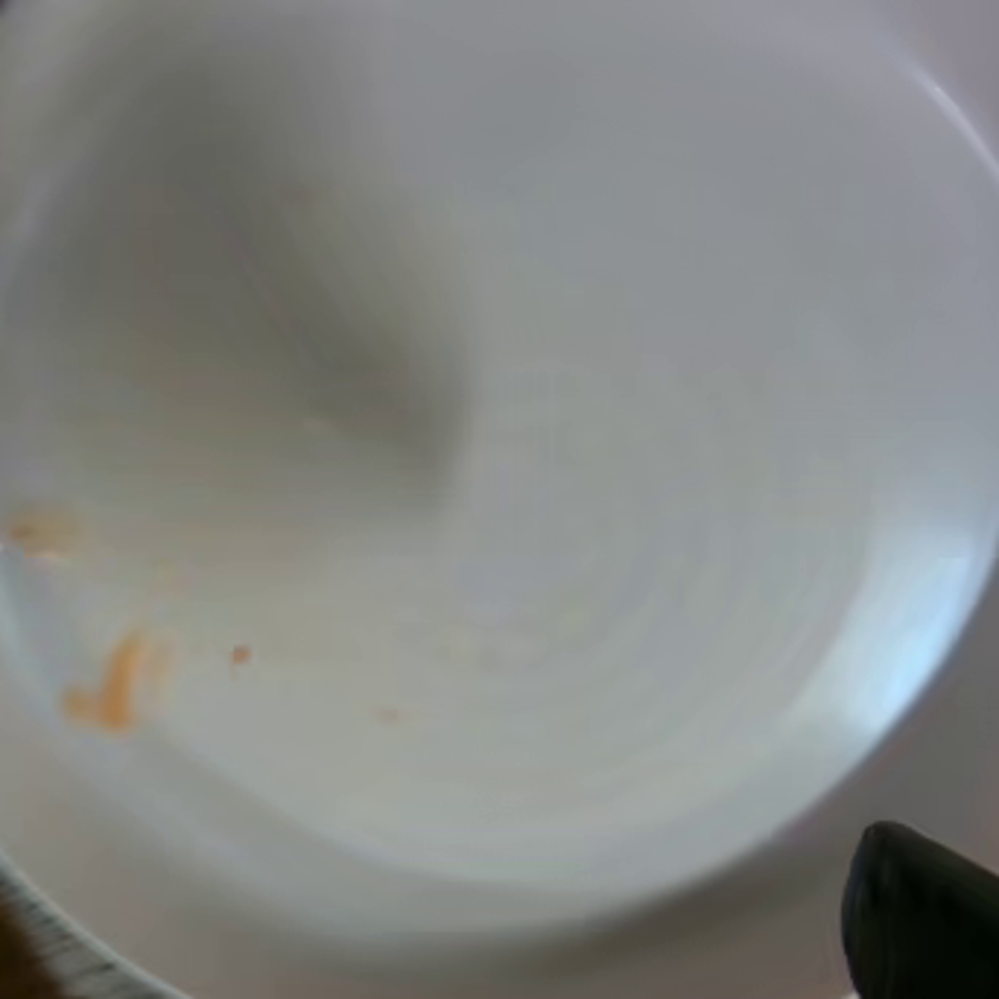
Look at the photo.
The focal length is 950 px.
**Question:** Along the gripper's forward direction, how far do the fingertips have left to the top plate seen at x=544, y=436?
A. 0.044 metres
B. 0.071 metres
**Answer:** B

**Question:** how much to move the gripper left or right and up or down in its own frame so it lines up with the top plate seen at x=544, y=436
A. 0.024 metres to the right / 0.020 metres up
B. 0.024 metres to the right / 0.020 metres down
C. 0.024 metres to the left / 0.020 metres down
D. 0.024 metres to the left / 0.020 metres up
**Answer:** A

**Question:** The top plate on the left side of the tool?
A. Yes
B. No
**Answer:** B

